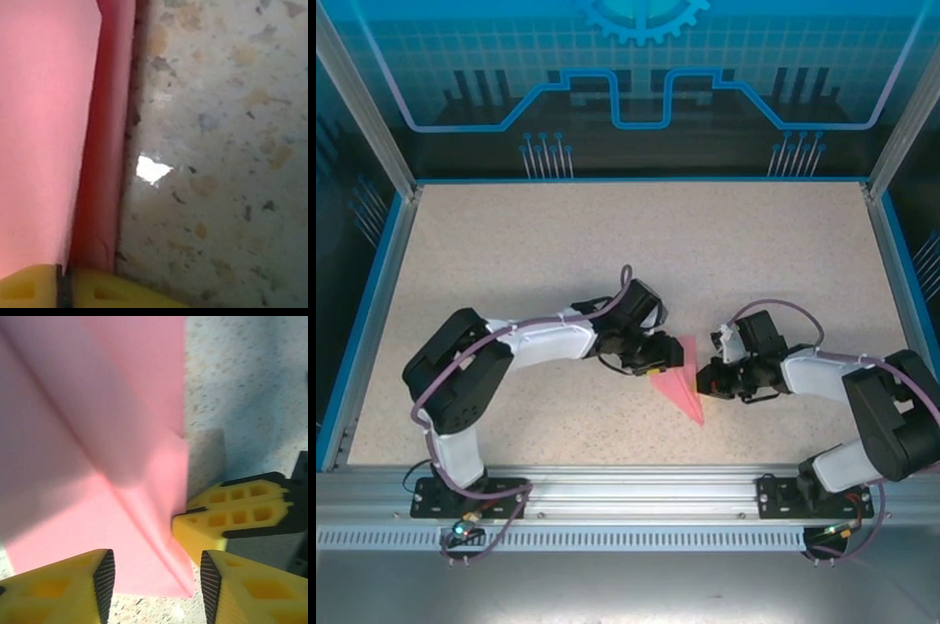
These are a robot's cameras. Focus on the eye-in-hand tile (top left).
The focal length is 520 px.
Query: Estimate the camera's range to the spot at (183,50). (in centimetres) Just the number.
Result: 7.1
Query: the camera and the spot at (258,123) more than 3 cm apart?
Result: Yes.
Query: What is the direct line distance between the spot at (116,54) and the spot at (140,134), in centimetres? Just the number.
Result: 1.2
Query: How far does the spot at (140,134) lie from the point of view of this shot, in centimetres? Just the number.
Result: 7.9
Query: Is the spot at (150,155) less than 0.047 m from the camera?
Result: No.
